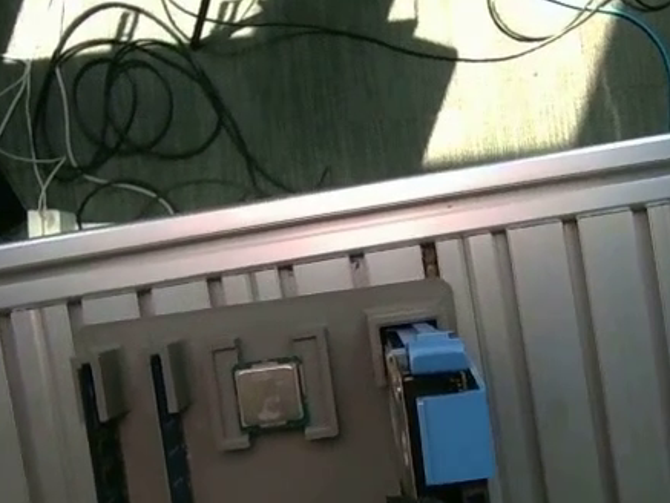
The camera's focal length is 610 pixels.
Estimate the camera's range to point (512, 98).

Around 117.2cm.

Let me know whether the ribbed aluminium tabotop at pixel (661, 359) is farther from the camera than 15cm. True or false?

True.

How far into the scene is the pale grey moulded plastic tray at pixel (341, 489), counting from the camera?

The depth is 32.3cm.

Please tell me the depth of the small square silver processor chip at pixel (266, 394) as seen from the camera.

Approximately 31.7cm.

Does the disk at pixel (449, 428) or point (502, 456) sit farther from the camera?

Point (502, 456) is the farther one.

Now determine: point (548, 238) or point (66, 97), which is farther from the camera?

Point (66, 97) sits farther back.

